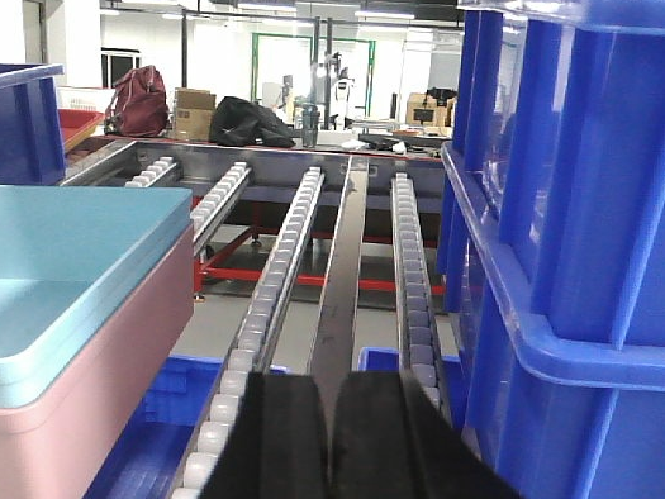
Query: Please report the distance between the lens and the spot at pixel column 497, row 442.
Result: 39.5 cm
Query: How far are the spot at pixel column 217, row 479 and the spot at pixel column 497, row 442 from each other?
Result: 34.5 cm
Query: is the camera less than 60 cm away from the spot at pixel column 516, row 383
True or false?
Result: true
